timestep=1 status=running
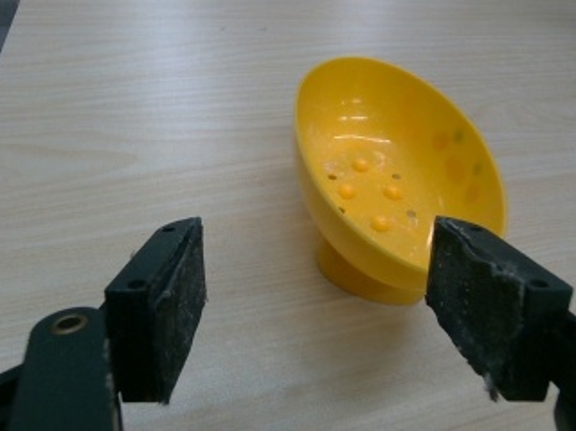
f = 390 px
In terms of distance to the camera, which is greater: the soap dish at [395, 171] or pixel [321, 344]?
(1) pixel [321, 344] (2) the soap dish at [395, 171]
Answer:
2
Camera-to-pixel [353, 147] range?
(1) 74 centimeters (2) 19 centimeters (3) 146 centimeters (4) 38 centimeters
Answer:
2
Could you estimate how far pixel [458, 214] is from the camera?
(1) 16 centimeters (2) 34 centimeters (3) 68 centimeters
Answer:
1
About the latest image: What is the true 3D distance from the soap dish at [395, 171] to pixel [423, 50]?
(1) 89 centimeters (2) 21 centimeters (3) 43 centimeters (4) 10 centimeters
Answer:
2
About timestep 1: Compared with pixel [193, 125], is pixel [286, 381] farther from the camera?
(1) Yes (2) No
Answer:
2
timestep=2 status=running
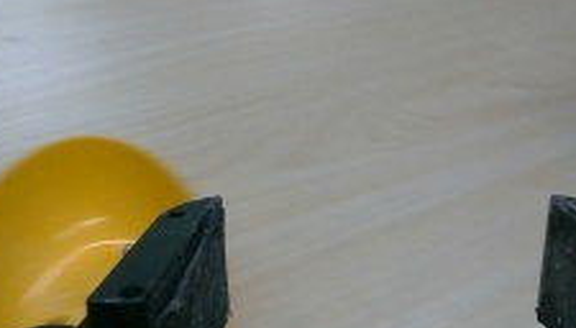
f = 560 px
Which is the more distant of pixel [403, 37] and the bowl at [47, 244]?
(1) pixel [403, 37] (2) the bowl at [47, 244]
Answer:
1
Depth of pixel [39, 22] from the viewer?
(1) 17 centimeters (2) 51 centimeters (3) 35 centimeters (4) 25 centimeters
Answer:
3
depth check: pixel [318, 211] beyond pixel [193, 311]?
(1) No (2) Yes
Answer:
2
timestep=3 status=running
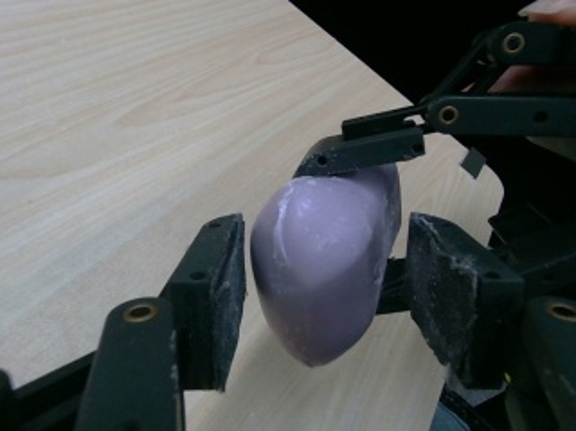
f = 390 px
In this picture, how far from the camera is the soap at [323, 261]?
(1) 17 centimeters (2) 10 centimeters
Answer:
2
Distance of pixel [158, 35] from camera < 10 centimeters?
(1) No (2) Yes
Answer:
1
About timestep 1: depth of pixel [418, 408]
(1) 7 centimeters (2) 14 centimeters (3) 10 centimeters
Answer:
2
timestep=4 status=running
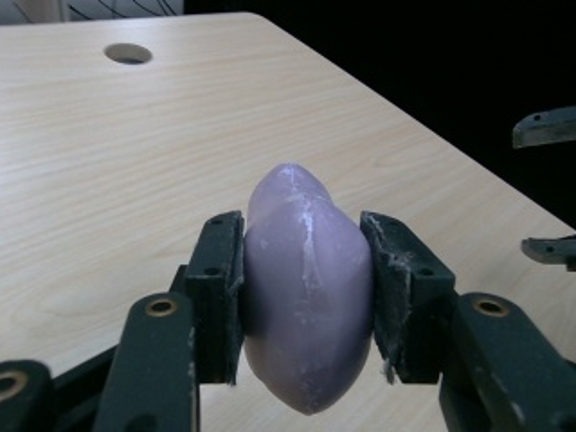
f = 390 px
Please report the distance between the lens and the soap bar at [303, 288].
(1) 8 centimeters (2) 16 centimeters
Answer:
1
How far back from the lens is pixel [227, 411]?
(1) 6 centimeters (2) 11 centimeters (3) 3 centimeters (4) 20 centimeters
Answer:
4
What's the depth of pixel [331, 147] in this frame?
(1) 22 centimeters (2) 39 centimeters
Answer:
2
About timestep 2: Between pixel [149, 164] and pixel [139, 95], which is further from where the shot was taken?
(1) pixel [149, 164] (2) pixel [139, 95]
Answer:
2
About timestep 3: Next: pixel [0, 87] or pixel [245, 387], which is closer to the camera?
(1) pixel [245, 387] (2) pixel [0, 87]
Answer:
1
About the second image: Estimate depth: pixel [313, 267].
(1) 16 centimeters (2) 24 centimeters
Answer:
2
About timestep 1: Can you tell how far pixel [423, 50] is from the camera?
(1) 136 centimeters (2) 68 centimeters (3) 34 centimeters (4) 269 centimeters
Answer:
3
